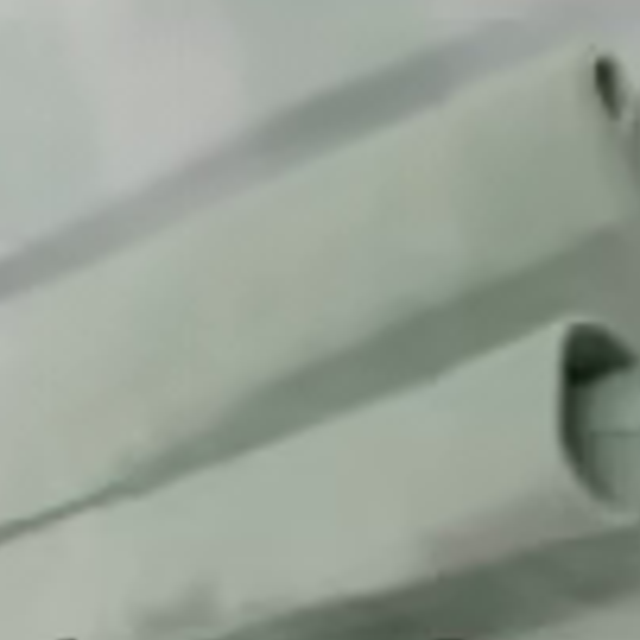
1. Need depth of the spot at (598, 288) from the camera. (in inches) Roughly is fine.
around 8 inches
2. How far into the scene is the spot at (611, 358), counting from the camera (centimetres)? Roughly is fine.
around 21 centimetres
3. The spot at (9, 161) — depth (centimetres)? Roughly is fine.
around 29 centimetres
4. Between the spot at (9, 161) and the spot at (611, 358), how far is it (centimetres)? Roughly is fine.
around 14 centimetres
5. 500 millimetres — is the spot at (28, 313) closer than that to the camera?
yes
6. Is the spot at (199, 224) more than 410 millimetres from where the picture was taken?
no
